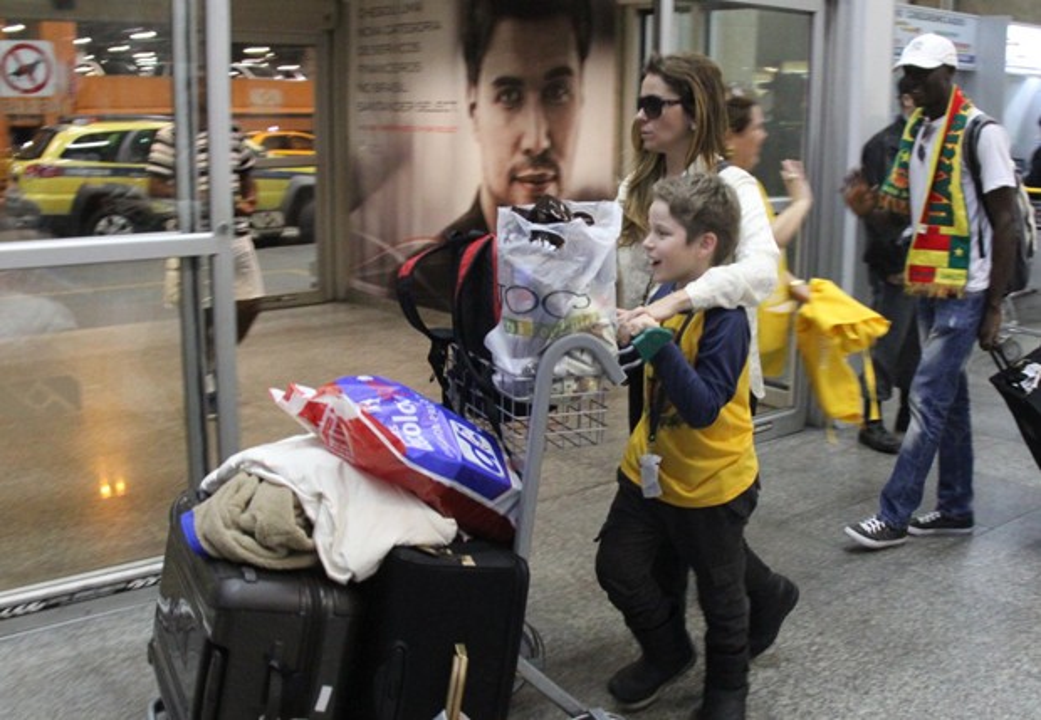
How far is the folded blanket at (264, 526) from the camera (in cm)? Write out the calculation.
Endpoints: (193, 526), (311, 526)
Real size: about 25.1 cm
Apparent size = 311 - 193 = 118 px
Focal length: about 1190 px
Distance = focal length * real size / apparent size = 1190 * 25.1 / 118 = 253.1 cm
